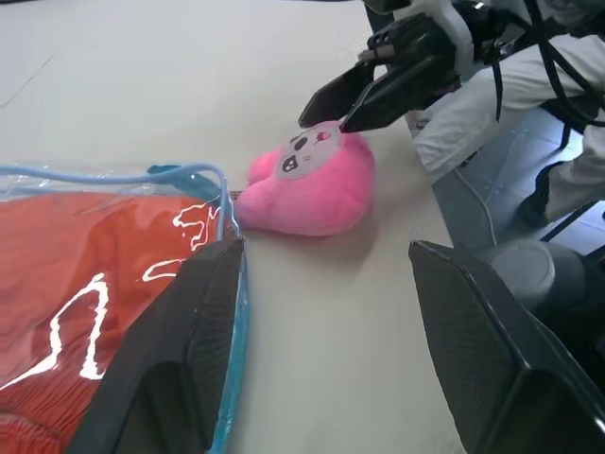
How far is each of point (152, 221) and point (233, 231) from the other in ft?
0.17

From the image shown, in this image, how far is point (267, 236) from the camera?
0.861ft

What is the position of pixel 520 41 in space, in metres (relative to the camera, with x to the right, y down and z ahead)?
(0.147, -0.126, 0.248)

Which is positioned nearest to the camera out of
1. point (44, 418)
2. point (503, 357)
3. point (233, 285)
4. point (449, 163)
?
point (503, 357)

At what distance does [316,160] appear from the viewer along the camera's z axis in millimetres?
238

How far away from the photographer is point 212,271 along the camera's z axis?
0.08m

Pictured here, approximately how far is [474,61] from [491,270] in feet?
0.71

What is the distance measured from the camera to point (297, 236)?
0.867ft

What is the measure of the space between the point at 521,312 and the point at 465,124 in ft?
2.94

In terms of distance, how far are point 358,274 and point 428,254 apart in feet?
0.52

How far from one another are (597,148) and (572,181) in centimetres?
9.9

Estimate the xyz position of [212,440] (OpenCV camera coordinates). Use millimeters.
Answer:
(-18, 41, 72)

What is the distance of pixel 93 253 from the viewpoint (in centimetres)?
21.1

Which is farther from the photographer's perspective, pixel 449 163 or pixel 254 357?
pixel 449 163

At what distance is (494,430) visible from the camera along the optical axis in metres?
0.06

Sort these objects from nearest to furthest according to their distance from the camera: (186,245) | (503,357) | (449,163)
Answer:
1. (503,357)
2. (186,245)
3. (449,163)

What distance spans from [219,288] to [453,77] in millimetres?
221

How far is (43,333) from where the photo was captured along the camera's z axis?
0.588 ft

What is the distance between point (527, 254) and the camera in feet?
1.36

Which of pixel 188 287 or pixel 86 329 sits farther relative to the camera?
pixel 86 329

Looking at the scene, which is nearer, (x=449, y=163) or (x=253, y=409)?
(x=253, y=409)

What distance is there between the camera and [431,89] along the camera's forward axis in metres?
0.23

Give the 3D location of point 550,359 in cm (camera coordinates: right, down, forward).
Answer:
(4.0, 2.1, 5.9)
